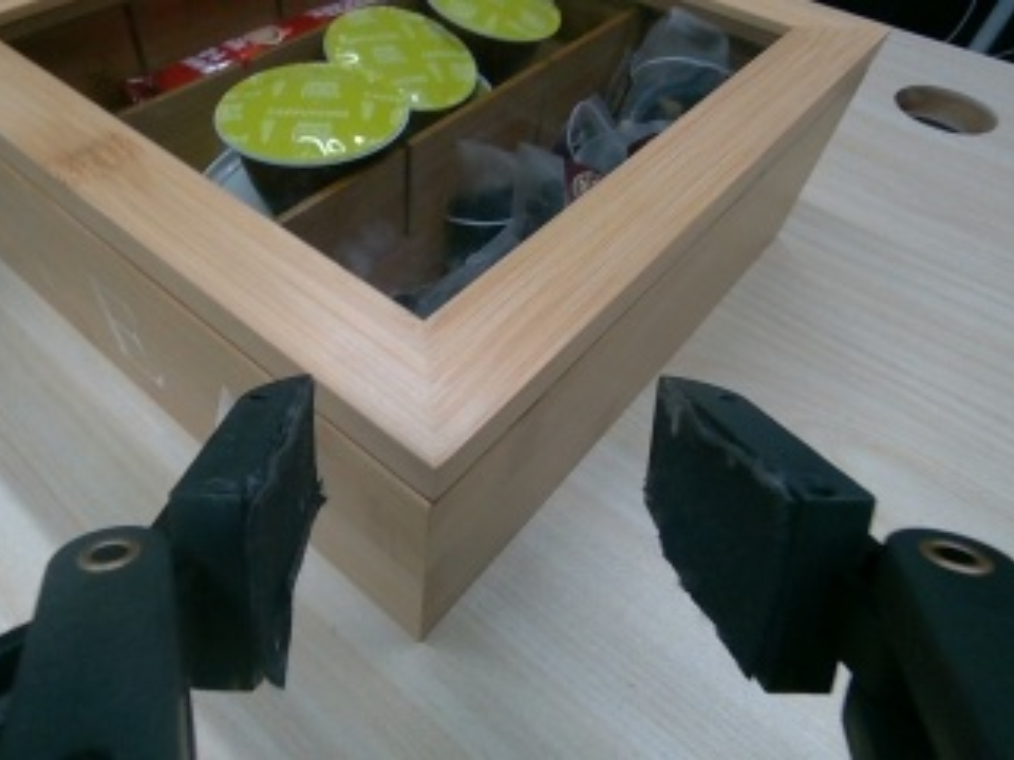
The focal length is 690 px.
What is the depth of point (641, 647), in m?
0.181
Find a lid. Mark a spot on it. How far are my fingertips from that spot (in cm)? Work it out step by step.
Where the fingertips would meet: pixel (477, 419), depth ≈ 11.2 cm
Lid: pixel (308, 115), depth ≈ 18.6 cm
Ahead = object depth − fingertip depth = 18.6 − 11.2 = 7.4 cm
Right of the fingertips ≈ -4.0 cm
Down from the fingertips ≈ -7.8 cm
Total distance = √(ahead² + right² + down²) = √(7.4² + (-4.0)² + (-7.8)²) = 11.5 cm
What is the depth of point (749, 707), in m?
0.173
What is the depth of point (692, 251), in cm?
17.3
